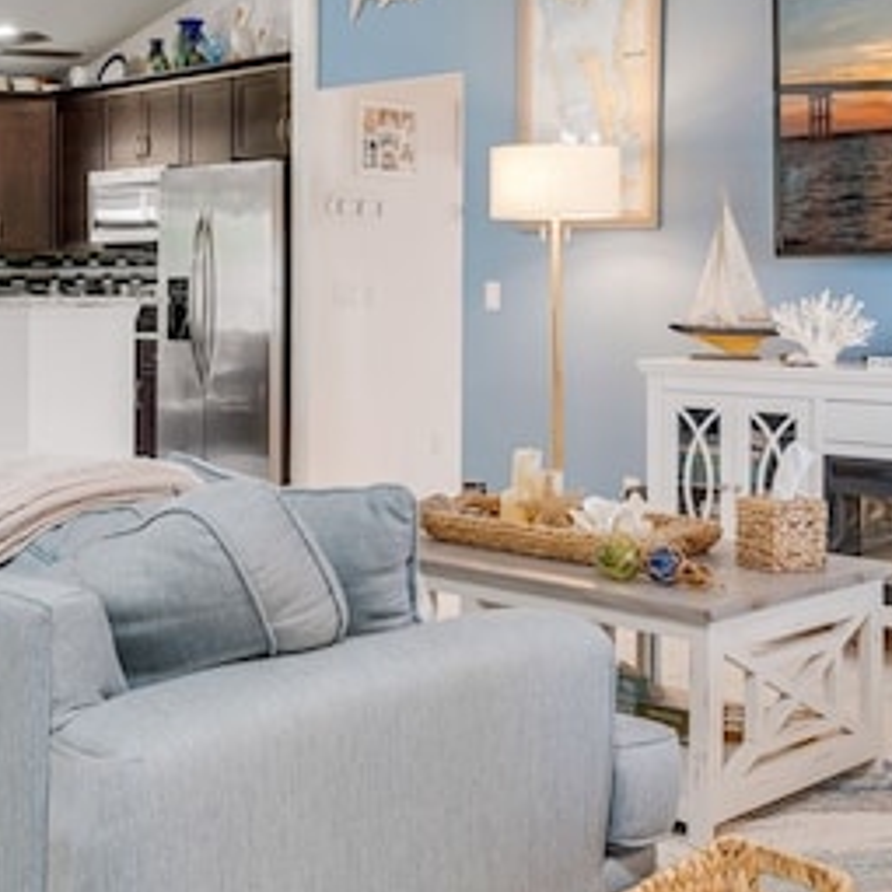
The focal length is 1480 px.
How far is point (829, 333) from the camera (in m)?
4.566
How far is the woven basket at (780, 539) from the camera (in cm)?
315.4
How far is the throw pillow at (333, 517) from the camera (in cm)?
194.4
